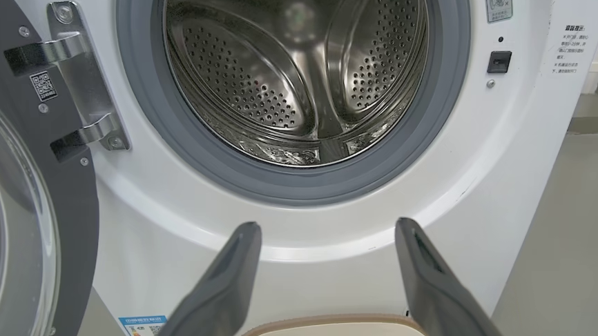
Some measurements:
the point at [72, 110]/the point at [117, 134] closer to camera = point at [72, 110]
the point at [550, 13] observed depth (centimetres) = 28.4
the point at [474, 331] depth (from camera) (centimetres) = 6.6
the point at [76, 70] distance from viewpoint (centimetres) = 30.7
